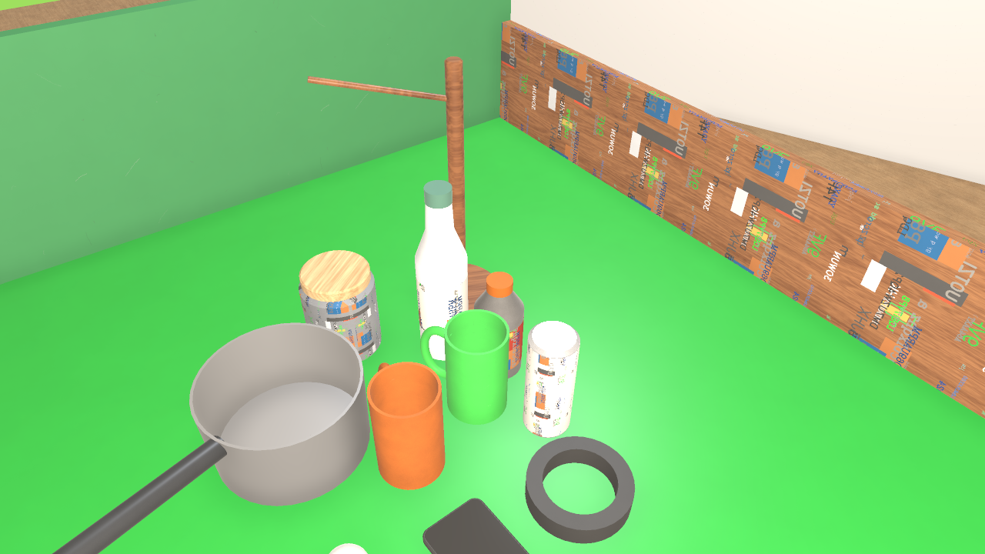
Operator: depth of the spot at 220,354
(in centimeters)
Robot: 73.3
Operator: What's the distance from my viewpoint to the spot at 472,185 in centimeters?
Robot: 116.5
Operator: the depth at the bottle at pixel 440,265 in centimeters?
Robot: 76.3
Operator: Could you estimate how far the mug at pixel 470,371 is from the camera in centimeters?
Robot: 72.3
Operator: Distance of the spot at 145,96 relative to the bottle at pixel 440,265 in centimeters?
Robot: 50.6
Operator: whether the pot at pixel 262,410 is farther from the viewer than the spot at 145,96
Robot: nope
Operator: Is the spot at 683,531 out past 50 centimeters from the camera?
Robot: yep
